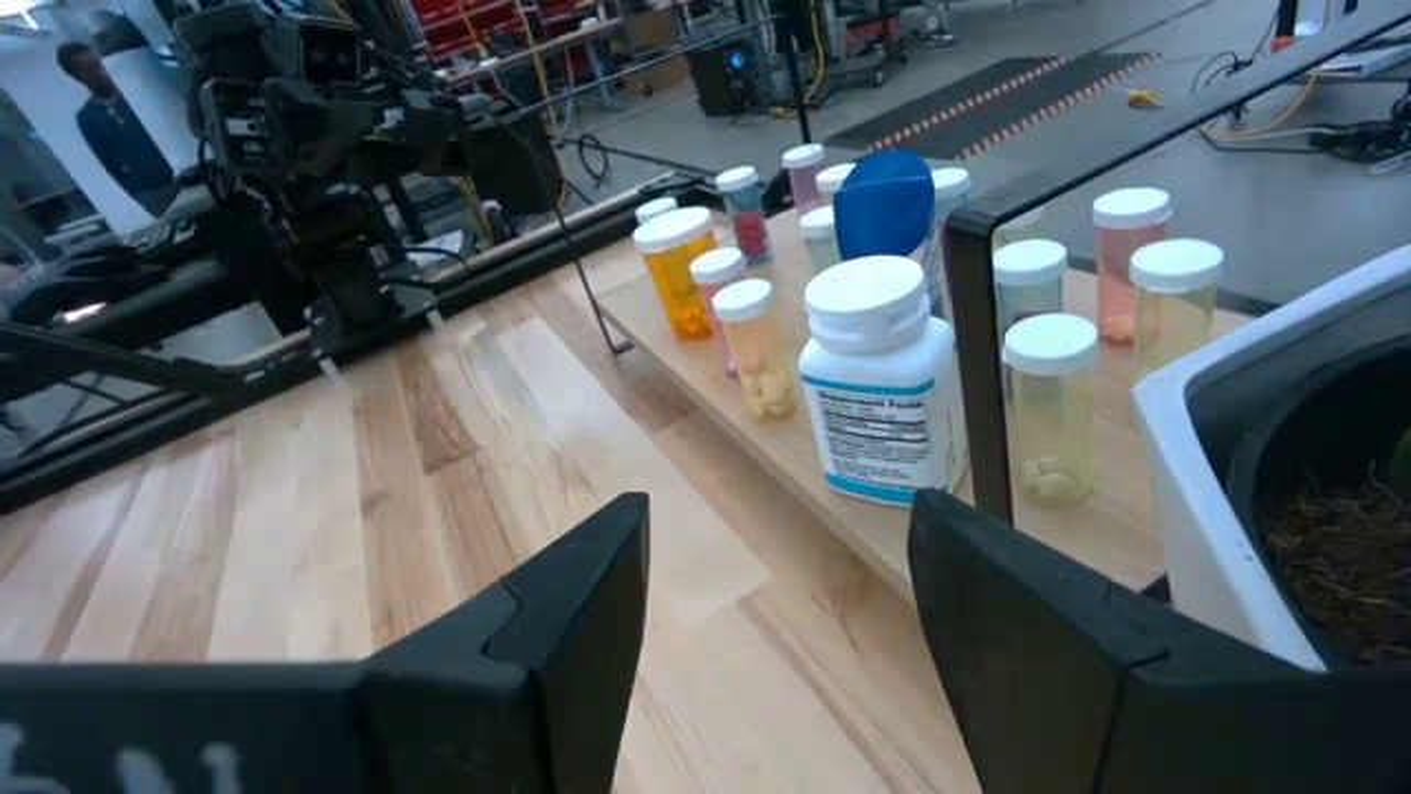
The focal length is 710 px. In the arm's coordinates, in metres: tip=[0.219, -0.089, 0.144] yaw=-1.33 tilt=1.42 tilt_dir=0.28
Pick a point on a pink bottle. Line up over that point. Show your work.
Pink bottle: at (1134, 208)
Where the gripper would land: below the image
Error right in the image ≈ 0.146 m
Error up in the image ≈ 0.191 m
Image right, in the arm's axes = (cos(yaw), sin(yaw)) = (cos(-1.33), sin(-1.33)) = (0.238, -0.971)
Image up, in the arm's axes = (-sin(yaw), cos(yaw)) = (0.971, 0.238)
Move = error right × image right + error up × image up = 0.146 × (0.238, -0.971) + 0.191 × (0.971, 0.238) = (0.220, -0.096) m
New position = tip + move = (0.219, -0.089) + (0.220, -0.096) = (0.439, -0.185) m
Length of the move = √(0.220² + (-0.096)²) = 0.240 m
Already lined up (within 0.02 m)? 0.240 ≥ 0.02, so no
